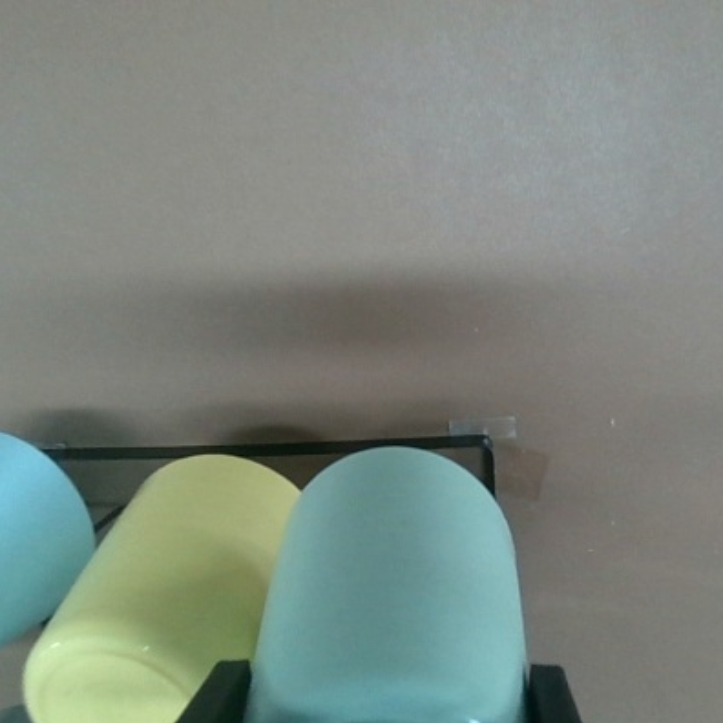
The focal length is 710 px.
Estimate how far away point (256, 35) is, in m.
0.28
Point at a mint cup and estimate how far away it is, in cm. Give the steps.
Position in the image: (387, 641)
Edge pixels: (252, 662), (526, 662)
Size in pixels = 526 − 252 = 274 px
Real size ≈ 5.8 cm
Distance = focal length × real size ÷ size in pixels = 710 × 5.8 ÷ 274 = 15.0 cm
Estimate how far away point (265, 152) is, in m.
0.29
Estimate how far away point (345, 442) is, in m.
0.33
